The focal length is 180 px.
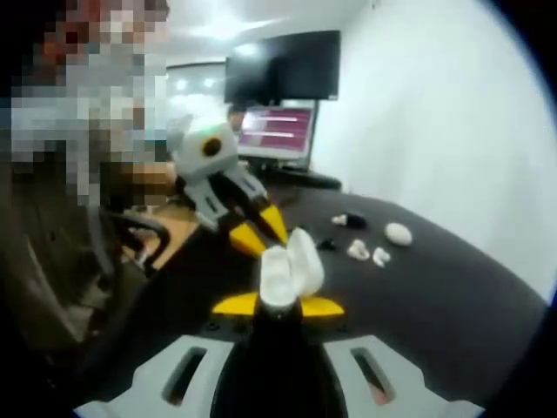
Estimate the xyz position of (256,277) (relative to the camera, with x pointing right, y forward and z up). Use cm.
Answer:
(-1.9, 15.5, -5.9)

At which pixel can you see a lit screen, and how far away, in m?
(278, 130), 0.805 m

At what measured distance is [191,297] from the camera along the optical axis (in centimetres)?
11.4

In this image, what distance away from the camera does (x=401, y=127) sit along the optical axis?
0.700 metres

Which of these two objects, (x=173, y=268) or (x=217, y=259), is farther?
(x=217, y=259)

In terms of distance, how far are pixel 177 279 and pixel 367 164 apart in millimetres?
1186

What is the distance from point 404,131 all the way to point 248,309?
3.179ft

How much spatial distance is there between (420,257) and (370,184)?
0.902 meters

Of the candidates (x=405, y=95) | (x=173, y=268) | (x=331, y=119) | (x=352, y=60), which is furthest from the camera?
(x=331, y=119)

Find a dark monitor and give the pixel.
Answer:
(283,65)

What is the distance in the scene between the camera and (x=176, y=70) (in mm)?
1925

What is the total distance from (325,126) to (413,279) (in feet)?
6.664

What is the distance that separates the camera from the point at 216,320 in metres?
0.073

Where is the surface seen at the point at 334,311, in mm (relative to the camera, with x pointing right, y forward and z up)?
(28, 79, -50)

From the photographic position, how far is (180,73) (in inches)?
77.43

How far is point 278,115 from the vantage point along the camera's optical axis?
2.646ft

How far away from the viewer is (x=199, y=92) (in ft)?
6.991

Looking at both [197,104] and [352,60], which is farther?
[197,104]

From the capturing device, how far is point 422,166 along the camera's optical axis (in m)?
0.582
